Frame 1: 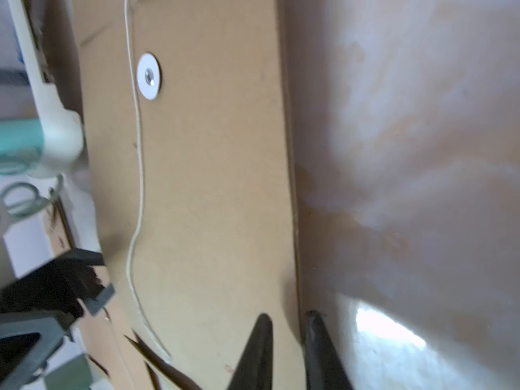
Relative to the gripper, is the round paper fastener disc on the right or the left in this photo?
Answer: left
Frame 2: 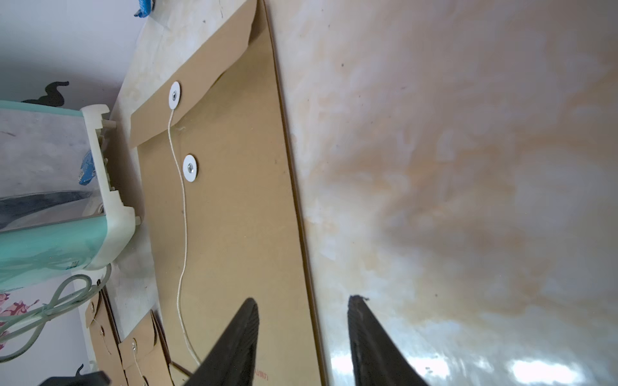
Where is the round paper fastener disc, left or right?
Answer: left
